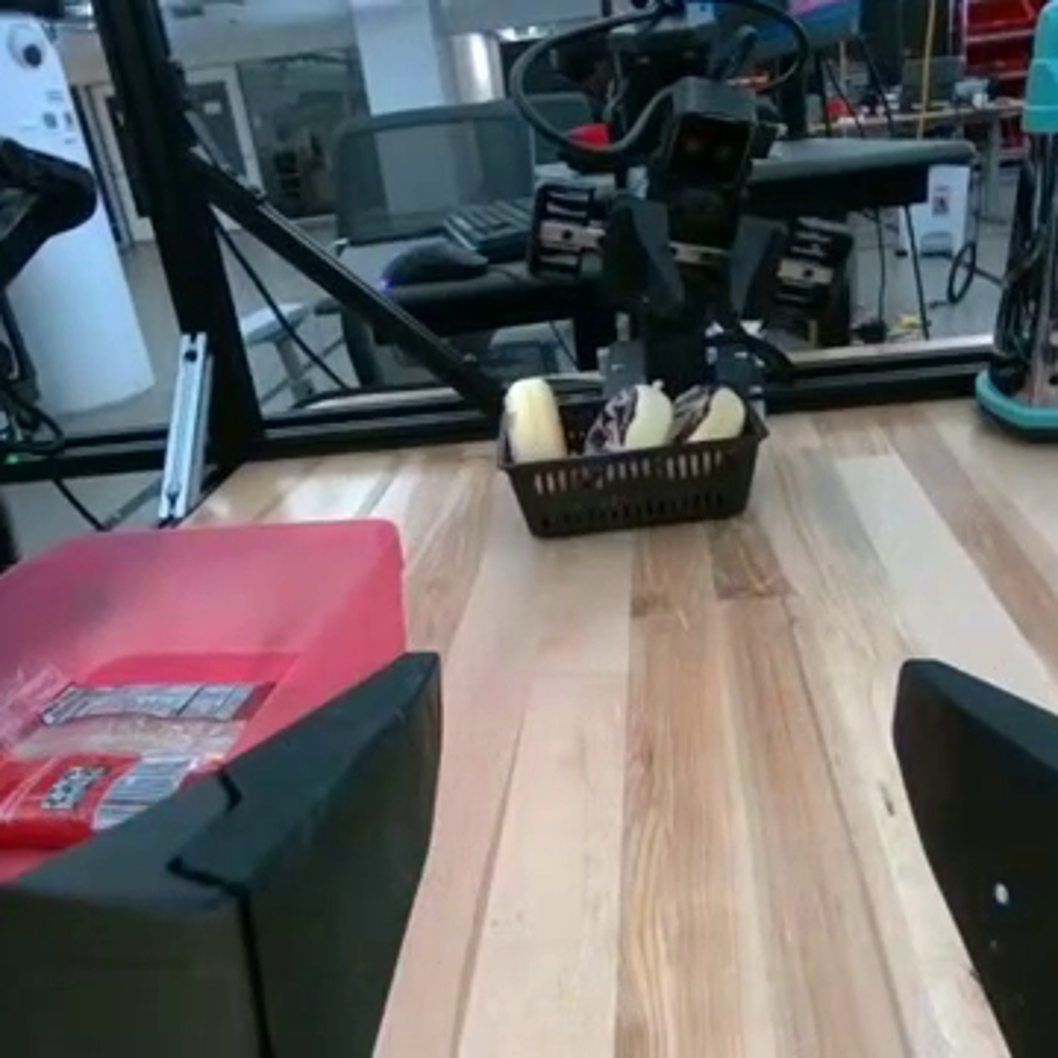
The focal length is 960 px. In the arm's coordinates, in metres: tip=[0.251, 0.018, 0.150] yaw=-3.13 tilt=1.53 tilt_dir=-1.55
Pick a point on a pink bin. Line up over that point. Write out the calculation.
Pink bin: at (265, 603)
Going straight down, the gripper lands: below the image
Offset right in the image ≈ -0.185 m
Offset up in the image ≈ 0.328 m
Image right, in the arm's axes = (cos(yaw), sin(yaw)) = (cos(-3.13), sin(-3.13)) = (-1.000, -0.012)
Image up, in the arm's axes = (-sin(yaw), cos(yaw)) = (0.012, -1.000)
Move = offset right × image right + offset up × image up = -0.185 × (-1.000, -0.012) + 0.328 × (0.012, -1.000) = (0.189, -0.326) m
Goal = tip + move = (0.251, 0.018) + (0.189, -0.326) = (0.440, -0.308) m
Length of the move = √(0.189² + (-0.326)²) = 0.377 m
Lined up before the move (within 0.02 m)? 0.377 ≥ 0.02, so no
